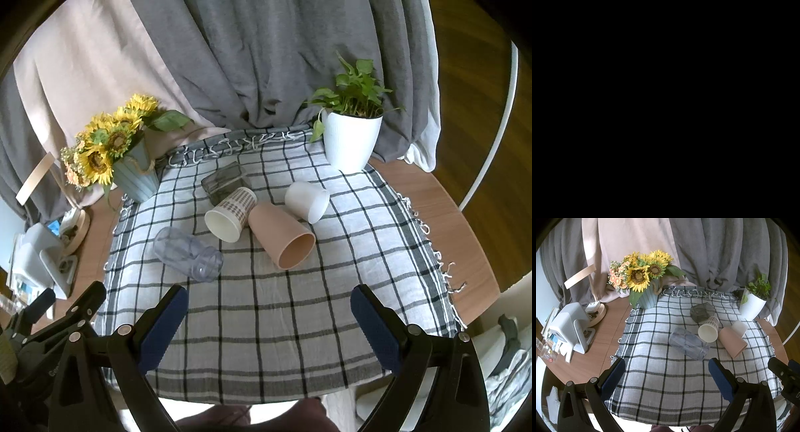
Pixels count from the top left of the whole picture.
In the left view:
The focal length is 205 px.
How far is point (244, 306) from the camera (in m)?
0.307
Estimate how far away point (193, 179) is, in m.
0.516
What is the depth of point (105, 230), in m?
0.463
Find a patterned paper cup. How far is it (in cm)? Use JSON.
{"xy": [231, 214], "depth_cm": 33.8}
